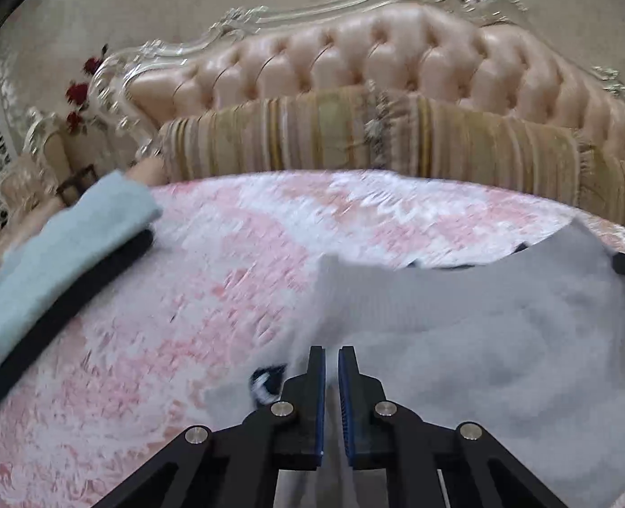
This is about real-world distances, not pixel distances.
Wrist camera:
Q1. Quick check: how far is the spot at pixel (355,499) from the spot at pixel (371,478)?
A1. 1.3 cm.

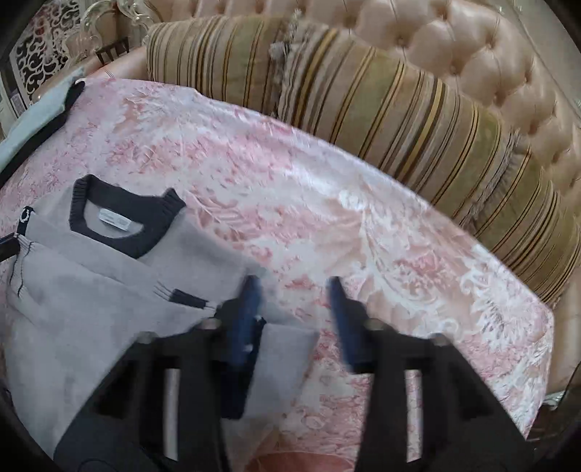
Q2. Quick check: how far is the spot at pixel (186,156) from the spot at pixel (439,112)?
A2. 40.5 cm.

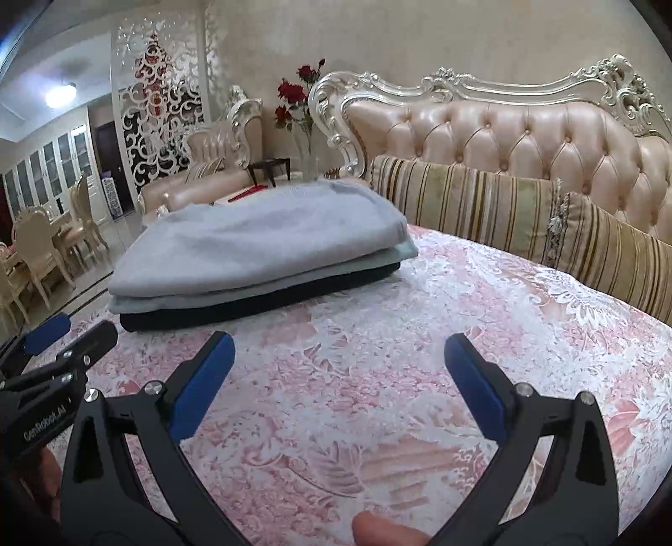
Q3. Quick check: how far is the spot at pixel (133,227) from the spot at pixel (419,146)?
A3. 411.3 cm.

